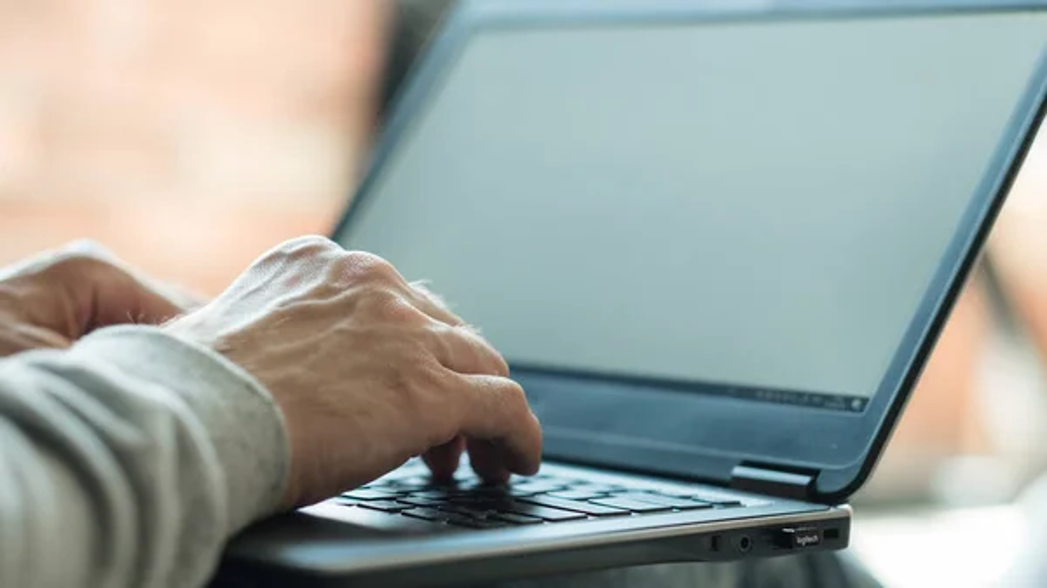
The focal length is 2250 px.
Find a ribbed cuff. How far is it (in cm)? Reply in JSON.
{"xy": [215, 410], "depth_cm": 73.0}
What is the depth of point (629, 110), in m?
1.07
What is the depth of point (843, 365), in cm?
91.9
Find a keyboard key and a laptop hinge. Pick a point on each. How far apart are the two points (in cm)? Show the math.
Keyboard key: pixel (574, 506), depth ≈ 81.9 cm
Laptop hinge: pixel (773, 482), depth ≈ 89.5 cm
Offset in the image plane ≈ 8.1 cm
Depth offset = 89.5 − 81.9 = 7.6 cm
Distance = √(offset in the image plane² + depth offset²) = √(8.1² + 7.6²) = 11.1 cm
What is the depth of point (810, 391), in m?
0.92
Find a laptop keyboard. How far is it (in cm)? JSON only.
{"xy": [522, 501], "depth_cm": 84.0}
